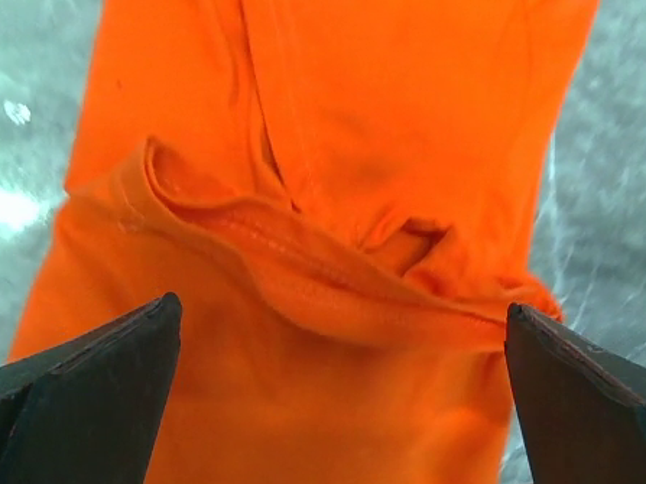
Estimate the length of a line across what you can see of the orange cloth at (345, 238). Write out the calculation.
Real span ≈ 20.1 cm
Opposite edges: (69, 198), (524, 265)
Apparent span = sqrt((524 - 69)^2 + (265 - 198)^2) = 460 px
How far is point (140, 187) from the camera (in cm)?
17.2
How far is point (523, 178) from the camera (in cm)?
28.0
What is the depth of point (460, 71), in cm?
26.5
